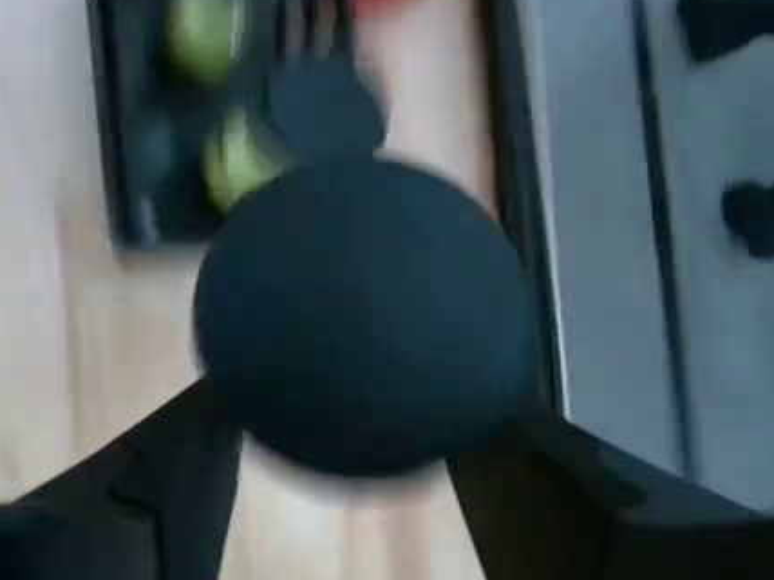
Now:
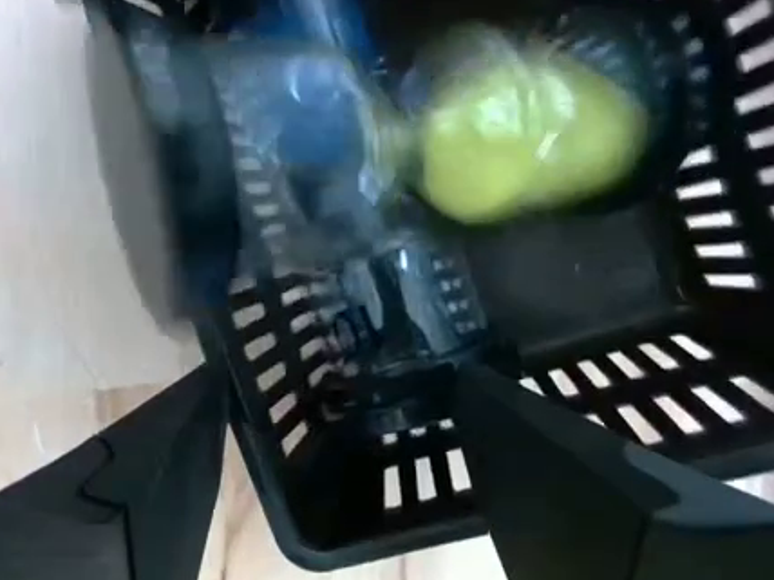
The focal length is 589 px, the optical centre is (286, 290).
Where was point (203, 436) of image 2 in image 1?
on the gripper
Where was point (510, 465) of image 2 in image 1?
on the gripper
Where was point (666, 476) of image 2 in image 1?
on the gripper
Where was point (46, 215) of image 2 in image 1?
[6, 68]
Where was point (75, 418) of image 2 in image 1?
[20, 183]
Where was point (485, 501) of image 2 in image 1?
on the gripper
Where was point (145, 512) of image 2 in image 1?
on the gripper
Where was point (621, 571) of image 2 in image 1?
on the gripper
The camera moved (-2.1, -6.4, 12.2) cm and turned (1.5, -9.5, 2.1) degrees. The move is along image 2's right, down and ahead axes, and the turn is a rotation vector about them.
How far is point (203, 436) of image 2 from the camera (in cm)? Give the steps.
Same point in image 1: it moves with the camera, so can't triangulate
Estimated depth ~ 8.8 cm
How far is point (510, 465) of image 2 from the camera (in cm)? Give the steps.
Same point in image 1: it moves with the camera, so can't triangulate
Estimated depth ~ 8.4 cm
